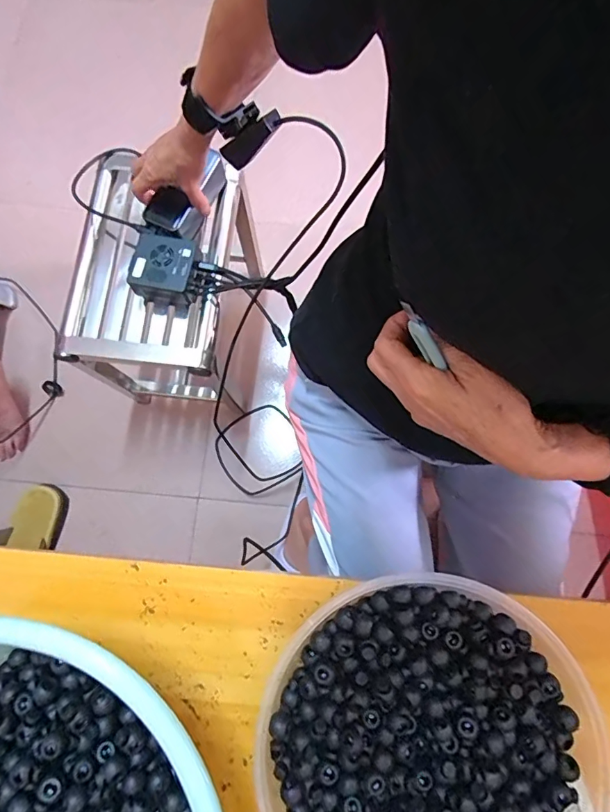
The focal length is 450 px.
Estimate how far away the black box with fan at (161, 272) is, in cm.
59.2
